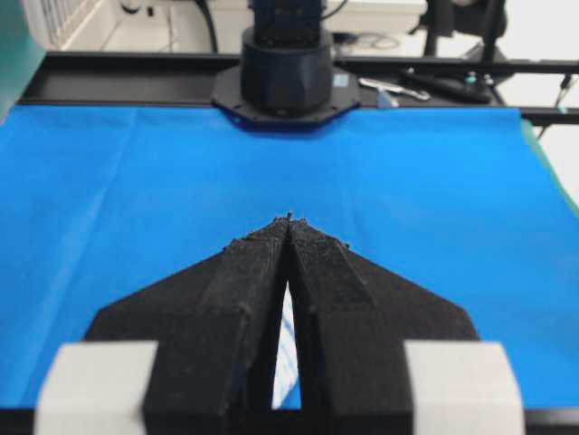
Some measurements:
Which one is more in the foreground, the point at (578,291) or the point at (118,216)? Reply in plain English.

The point at (578,291), it seems.

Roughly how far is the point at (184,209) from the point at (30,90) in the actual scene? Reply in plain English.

407 mm

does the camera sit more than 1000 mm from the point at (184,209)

no

